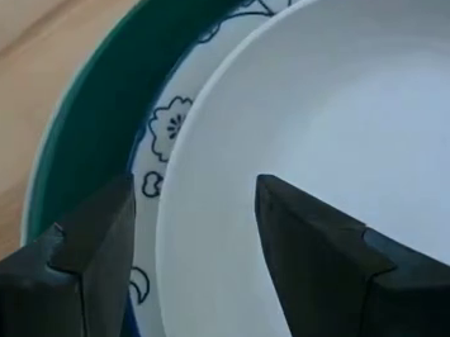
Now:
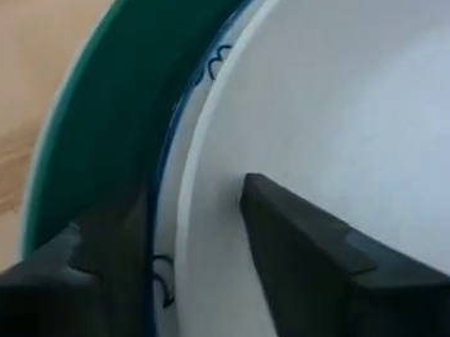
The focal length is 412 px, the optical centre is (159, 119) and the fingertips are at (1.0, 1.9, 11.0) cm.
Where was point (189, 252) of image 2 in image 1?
[167, 256]
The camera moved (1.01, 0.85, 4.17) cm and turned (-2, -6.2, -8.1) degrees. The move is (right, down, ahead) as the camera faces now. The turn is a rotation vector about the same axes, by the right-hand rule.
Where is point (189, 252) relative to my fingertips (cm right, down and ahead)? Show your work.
Match in image 1: (167, 256)
Lens distortion: small
Corrected for the turn = (167, 256) rotated by (2, 6.2, 8.1) degrees = (193, 244)
Disparity in y = 244 − 252 = -8 px, too small to triangulate
Depth ≈ 9.3 cm
Right of the camera = (x − centre x) × depth / focal length = (189 − 159) × 9.3 / 412 = 0.7 cm
Down from the camera = (y − centre y) × depth / focal length = (252 − 119) × 9.3 / 412 = 3.0 cm
From the fingertips = (right, down, depth) − fingertips = (0.7, 3.0, 9.3) − (1.0, 1.9, 11.0) = (-0.3, 1.1, -1.7) cm
Would the fingertips close on that exact spot? yes
